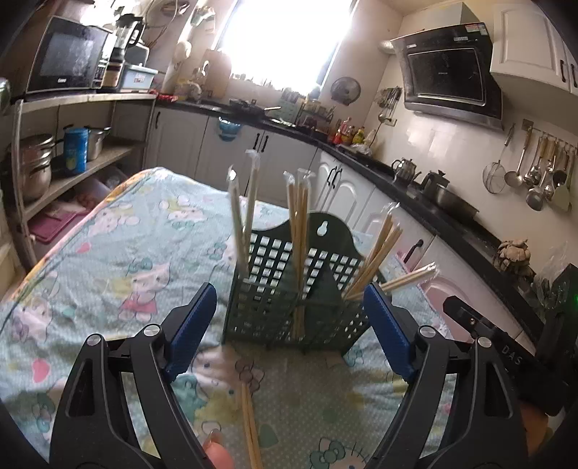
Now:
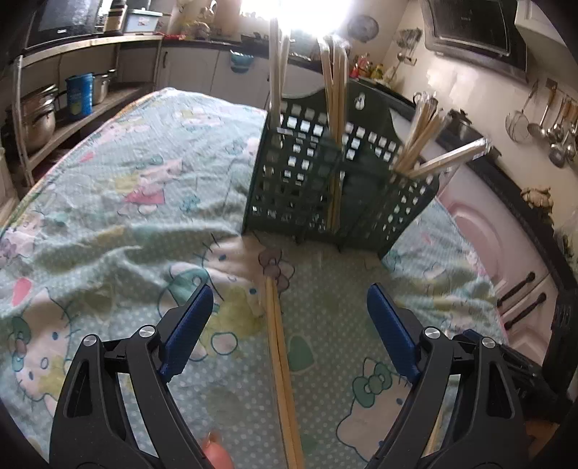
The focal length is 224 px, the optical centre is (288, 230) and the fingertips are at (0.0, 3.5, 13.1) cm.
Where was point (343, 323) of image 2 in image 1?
[302, 413]
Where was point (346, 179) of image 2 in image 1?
[306, 307]
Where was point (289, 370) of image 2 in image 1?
[259, 446]
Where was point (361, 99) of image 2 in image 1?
[323, 226]
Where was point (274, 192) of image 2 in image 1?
[248, 311]
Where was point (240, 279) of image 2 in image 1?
[221, 382]
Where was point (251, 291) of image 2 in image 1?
[230, 392]
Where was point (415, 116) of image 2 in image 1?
[378, 227]
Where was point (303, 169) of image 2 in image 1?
[271, 295]
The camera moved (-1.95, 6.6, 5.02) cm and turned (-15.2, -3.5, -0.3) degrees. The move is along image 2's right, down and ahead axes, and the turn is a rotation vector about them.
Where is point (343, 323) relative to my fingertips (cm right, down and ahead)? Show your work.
Same point in image 1: (302, 413)
Lens distortion: noticeable, but triangulation still works here
With the camera's turn undone = (302, 413) rotated by (15.2, 3.5, 0.3) degrees = (312, 331)
Parallax in x = 312 - 343 = -31 px
Pixels from centre = 312 - 288 = 24 px
Depth = (focal length · move right - pixels from centre · move ahead) / parallax = (224 · (-1.95) - 24 · 5.02) / (-31) = (-436.8 - 120.48) / (-31) = -557.28 / (-31) = 18.0 cm
Right of the camera ≈ 4.8 cm
Down from the camera ≈ 8.2 cm
From the fingertips = (right, down, depth) - fingertips = (4.8, 8.2, 18.0) - (0.0, 3.5, 13.1) = (4.8, 4.7, 4.9) cm
Is that point where the fingertips would close? no
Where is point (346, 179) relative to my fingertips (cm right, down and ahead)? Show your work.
Same point in image 1: (306, 307)
Lens distortion: too large to triangulate
Depth by eye ≈ 18.4 cm
Right of the camera ≈ 5.0 cm
Down from the camera ≈ -4.4 cm
From the fingertips = (right, down, depth) - fingertips = (5.0, -4.4, 18.4) - (0.0, 3.5, 13.1) = (5.0, -7.9, 5.3) cm
Is that point where the fingertips would close? no
